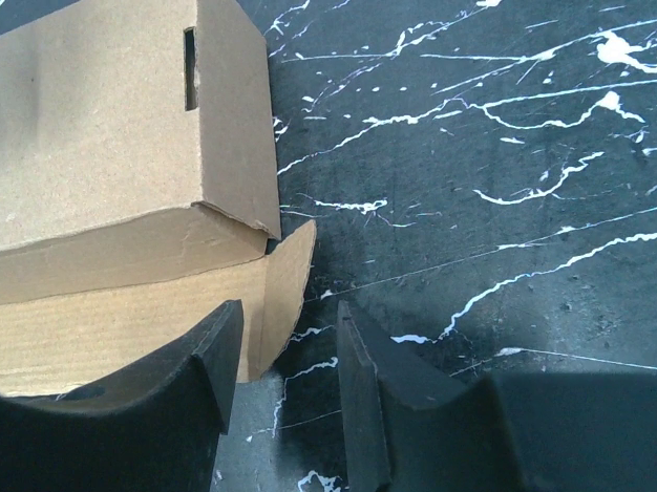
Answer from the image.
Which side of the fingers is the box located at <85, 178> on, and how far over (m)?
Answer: Something like 0.064 metres left.
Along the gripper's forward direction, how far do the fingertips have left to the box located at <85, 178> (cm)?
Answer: Roughly 3.1 centimetres ahead of the tips.
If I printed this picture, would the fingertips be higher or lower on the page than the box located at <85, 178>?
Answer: The fingertips are lower in the picture.
